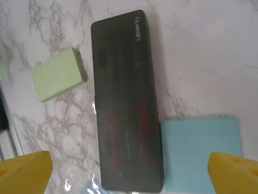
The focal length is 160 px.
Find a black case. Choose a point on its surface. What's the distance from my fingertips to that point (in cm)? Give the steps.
Where the fingertips would meet: pixel (129, 158), depth: about 9.3 cm
Black case: pixel (125, 101), depth: about 17.5 cm
Ahead = object depth - fingertip depth = 17.5 - 9.3 = 8.2 cm
Right of the fingertips: about -0.5 cm
Down from the fingertips: about -3.2 cm
Total distance = sqrt(ahead^2 + right^2 + down^2) = sqrt(8.2^2 + (-0.5)^2 + (-3.2)^2) = 8.8 cm
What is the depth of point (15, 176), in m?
0.07
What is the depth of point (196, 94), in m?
0.18
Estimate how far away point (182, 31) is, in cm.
18.4
